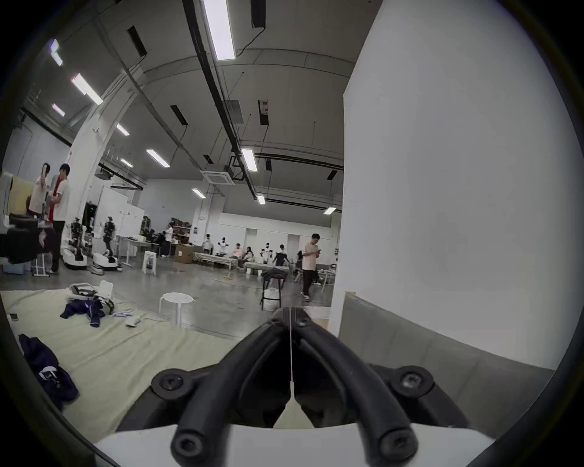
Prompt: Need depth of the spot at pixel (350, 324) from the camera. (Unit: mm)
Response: It's roughly 776 millimetres from the lens.

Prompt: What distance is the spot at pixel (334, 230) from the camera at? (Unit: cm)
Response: I'd estimate 908.4 centimetres.

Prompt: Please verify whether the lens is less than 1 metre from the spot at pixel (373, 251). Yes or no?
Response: yes

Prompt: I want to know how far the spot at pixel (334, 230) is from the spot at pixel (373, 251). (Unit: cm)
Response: 843.1 centimetres

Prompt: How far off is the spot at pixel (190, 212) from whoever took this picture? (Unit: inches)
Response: It's roughly 339.3 inches from the lens.

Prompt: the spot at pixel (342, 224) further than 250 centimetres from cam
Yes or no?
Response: no

